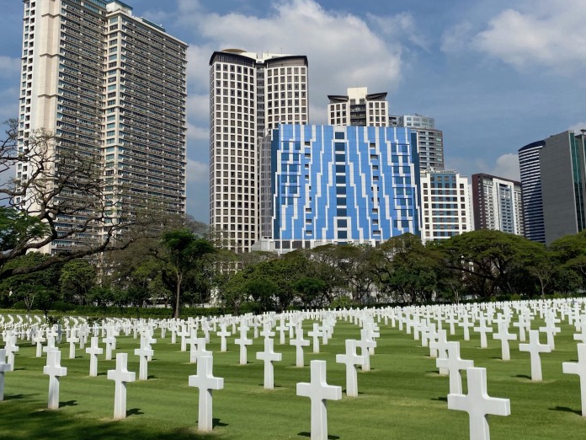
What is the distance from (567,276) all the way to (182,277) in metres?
39.4

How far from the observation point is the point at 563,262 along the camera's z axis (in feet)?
194

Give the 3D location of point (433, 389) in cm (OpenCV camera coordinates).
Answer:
(253, 305, 1033)

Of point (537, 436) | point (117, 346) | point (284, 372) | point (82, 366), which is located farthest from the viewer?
point (117, 346)

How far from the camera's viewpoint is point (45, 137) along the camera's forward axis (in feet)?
100

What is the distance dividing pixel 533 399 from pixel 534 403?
41cm

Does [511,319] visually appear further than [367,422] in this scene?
Yes

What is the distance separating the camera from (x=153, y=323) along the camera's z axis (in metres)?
30.2

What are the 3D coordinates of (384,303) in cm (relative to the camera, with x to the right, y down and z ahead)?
(1177, 1068, 7357)

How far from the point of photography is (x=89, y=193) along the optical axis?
102 ft

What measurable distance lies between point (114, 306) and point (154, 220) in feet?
96.7

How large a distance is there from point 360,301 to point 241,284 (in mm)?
24908

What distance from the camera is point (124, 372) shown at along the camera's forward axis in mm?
8605

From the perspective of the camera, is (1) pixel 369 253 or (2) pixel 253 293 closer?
(2) pixel 253 293

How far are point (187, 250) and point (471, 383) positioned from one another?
36.8 m

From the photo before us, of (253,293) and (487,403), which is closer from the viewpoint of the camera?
(487,403)

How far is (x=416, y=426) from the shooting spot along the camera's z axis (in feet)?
24.3

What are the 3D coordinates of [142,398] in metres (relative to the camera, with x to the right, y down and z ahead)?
(-2.70, 3.20, 10.41)

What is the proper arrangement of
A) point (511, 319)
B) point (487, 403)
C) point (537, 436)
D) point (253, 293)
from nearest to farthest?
1. point (487, 403)
2. point (537, 436)
3. point (511, 319)
4. point (253, 293)

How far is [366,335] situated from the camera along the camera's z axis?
13944mm

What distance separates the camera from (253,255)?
80159 millimetres

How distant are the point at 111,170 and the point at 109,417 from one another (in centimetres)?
3080

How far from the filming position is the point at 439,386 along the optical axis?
34.7ft
